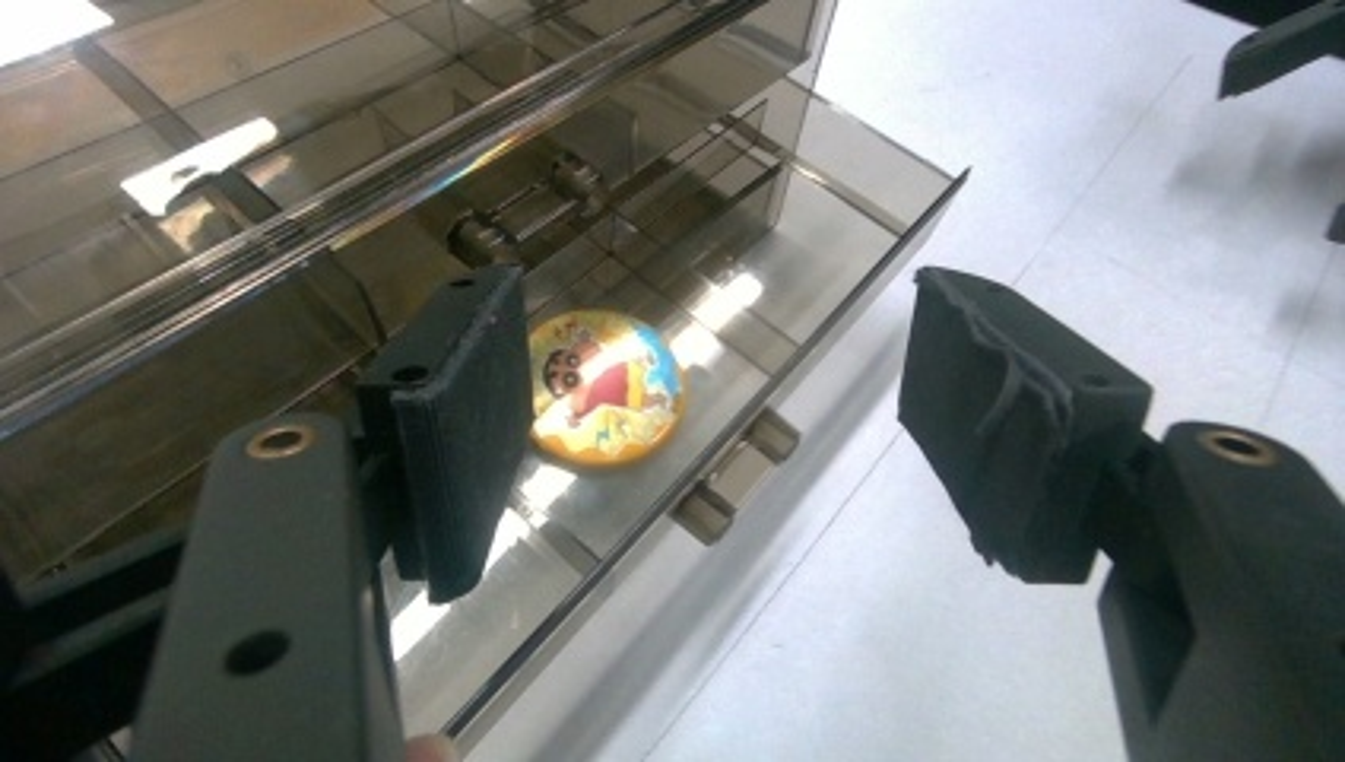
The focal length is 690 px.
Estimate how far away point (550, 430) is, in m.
0.17
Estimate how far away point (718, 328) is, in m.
0.23
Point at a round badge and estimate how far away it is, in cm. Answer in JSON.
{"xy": [610, 388], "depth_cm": 18.1}
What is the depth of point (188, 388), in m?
0.10
